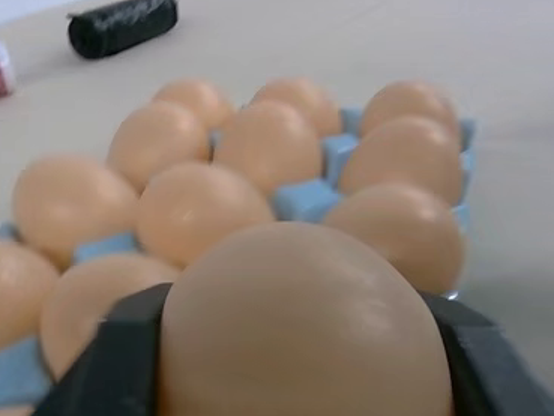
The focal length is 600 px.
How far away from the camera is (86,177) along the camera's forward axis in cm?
18.6

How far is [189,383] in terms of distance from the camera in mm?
70

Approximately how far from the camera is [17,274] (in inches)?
5.70

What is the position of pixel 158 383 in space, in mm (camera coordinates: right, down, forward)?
(-15, 22, 72)

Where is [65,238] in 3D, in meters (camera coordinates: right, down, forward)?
(-0.064, 0.009, 0.176)

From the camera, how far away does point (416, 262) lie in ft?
0.52

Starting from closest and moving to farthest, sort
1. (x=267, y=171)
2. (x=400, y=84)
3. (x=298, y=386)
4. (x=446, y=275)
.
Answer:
(x=298, y=386)
(x=446, y=275)
(x=267, y=171)
(x=400, y=84)

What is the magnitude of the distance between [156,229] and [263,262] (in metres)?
0.09

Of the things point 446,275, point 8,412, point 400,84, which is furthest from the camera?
point 400,84

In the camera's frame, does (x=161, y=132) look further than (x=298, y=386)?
Yes

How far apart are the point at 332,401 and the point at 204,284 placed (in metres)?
0.02

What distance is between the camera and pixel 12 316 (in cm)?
13.8

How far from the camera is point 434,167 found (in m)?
0.19

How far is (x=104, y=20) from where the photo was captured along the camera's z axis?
1.649 feet

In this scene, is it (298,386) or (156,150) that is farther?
(156,150)

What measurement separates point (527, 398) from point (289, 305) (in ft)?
0.09

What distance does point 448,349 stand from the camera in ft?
0.26

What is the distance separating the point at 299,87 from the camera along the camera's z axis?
255 mm

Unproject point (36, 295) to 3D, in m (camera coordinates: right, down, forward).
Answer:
(-0.060, 0.022, 0.143)

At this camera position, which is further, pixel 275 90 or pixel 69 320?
pixel 275 90

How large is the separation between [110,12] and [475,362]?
506mm

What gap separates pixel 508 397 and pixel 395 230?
0.320 ft

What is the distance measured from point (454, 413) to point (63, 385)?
47mm
